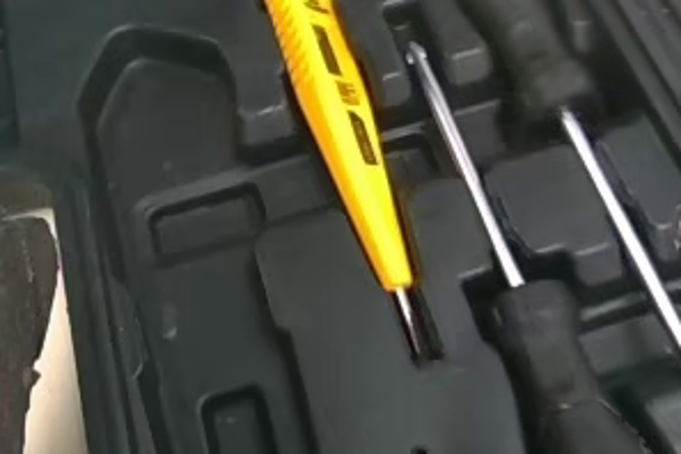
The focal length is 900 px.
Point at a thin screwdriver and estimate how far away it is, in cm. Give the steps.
Pixel: (326, 83)
Opposite edges: (319, 147), (375, 126)
Size in pixels = sqrt((375 - 319)^2 + (147 - 126)^2) = 60 px
Real size ≈ 1.5 cm
Depth = focal length * real size / size in pixels = 900 * 1.5 / 60 = 22.5 cm
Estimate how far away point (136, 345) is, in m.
0.196
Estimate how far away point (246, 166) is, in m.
0.226
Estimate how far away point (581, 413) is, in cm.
17.8
